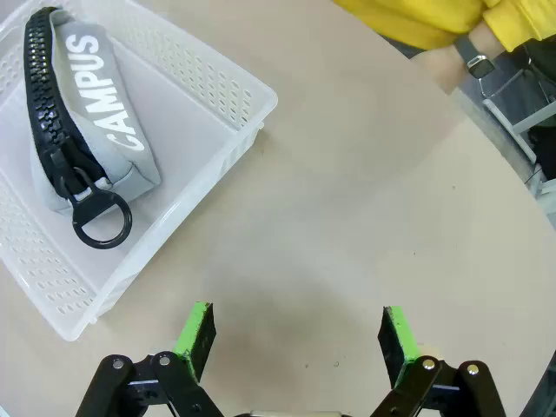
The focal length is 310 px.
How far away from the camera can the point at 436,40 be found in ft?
1.165

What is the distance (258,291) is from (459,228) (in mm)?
210

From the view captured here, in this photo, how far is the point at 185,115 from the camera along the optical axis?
0.269 metres

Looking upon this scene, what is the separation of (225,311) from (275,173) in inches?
4.91

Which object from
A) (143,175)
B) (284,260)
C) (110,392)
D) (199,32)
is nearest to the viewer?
(110,392)

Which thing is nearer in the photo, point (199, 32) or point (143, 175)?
point (143, 175)

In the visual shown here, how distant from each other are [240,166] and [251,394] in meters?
0.198

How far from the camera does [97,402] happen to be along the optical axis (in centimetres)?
6.8

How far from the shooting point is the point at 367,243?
10.66 inches

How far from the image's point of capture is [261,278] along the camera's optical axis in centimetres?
25.5

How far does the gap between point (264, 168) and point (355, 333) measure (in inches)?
6.48

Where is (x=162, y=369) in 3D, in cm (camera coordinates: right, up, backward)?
(-3.7, -4.9, -8.8)

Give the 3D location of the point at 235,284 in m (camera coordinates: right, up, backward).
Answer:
(-0.035, -0.056, -0.252)

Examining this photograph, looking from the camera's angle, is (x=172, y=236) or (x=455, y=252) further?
(x=455, y=252)

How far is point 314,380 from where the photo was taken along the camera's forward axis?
24.6 centimetres

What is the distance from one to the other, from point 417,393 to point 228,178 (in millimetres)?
223

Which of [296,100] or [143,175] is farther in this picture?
[296,100]

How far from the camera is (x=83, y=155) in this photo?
0.554ft

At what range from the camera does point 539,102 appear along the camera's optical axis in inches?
52.25

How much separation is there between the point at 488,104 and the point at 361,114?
138.3 cm

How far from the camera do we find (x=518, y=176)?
1.013 feet

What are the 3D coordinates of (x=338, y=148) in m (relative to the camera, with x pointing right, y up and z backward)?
(0.055, 0.062, -0.283)

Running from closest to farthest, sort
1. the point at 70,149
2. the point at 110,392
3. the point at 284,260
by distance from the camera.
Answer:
the point at 110,392
the point at 70,149
the point at 284,260
